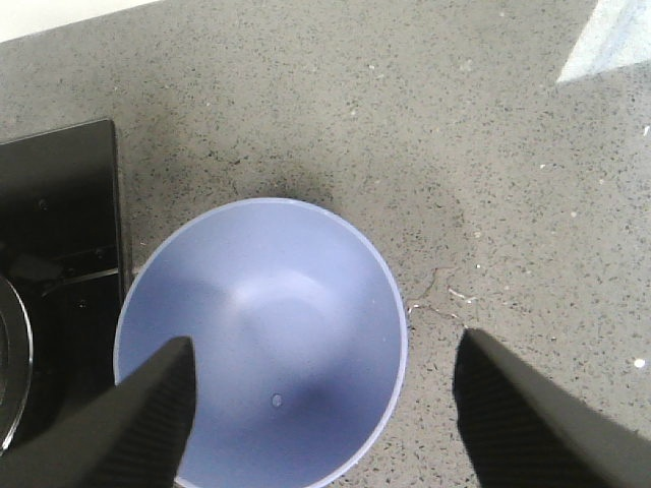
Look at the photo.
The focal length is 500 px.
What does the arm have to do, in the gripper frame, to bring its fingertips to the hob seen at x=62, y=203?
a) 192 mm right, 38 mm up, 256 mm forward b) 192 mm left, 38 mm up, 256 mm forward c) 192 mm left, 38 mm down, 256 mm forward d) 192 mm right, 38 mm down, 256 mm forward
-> c
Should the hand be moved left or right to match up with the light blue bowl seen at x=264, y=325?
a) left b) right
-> a
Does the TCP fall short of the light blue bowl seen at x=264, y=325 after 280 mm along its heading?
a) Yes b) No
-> b
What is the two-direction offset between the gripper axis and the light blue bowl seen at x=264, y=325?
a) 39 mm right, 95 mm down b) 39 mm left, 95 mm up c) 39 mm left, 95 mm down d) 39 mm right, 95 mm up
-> c
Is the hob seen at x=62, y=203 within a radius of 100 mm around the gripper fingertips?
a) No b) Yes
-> a
